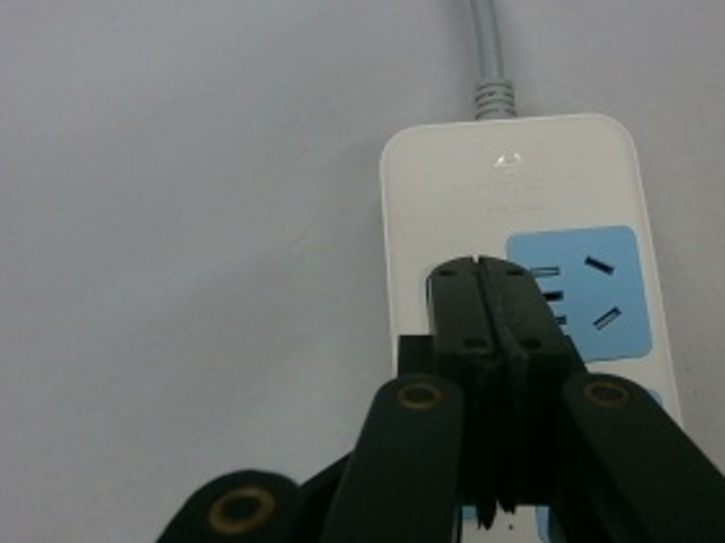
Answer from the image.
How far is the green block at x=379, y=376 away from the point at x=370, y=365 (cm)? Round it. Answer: not in this picture
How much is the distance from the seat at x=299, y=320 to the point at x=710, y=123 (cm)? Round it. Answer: no seat in this image
Could you work out the distance between the point at x=152, y=53 and the blue socket at x=583, y=294 (cm)? Round it. Answer: 16
What's the distance to the strip at x=531, y=170 from the camera position (cm)? Round it. Answer: 15
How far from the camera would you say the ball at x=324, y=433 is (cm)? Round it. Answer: ball not visible
